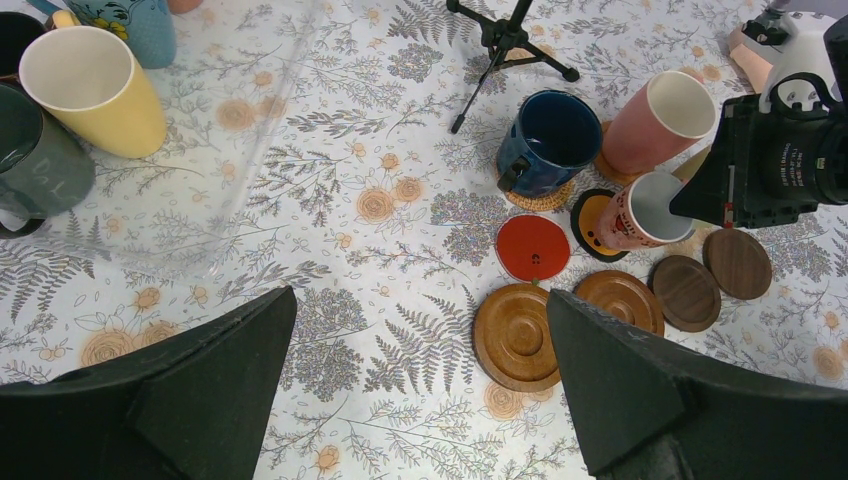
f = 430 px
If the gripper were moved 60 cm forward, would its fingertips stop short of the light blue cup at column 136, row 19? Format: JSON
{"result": false}
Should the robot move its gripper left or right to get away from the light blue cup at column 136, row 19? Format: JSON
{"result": "right"}
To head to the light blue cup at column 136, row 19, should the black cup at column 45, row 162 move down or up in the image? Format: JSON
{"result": "up"}
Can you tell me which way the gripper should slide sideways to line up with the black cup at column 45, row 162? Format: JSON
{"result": "left"}
